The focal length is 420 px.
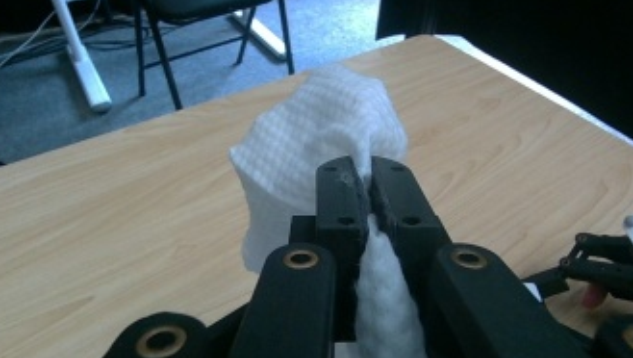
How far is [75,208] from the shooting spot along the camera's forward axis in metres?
0.382

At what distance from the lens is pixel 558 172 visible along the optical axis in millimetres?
442

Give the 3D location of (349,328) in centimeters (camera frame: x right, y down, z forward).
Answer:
(0.6, 2.9, 8.1)

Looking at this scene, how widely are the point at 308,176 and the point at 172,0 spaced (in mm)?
1161

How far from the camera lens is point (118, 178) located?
411 millimetres

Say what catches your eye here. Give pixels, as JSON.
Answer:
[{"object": "white tissue", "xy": [318, 141]}]

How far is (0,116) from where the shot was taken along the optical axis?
143.5 centimetres

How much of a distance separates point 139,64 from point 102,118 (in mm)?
235

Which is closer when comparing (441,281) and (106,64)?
(441,281)

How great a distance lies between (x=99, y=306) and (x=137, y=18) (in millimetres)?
1128

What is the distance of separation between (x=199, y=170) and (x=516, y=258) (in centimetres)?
30.9

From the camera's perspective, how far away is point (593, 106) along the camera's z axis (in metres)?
1.217

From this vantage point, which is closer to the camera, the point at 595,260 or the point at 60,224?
the point at 595,260

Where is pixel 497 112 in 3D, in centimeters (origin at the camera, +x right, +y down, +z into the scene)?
(22.6, -8.3, 51.7)

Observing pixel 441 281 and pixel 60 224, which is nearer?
pixel 441 281

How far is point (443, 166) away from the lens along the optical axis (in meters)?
0.441

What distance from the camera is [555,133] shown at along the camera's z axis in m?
0.489

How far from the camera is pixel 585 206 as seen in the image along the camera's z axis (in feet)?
1.334
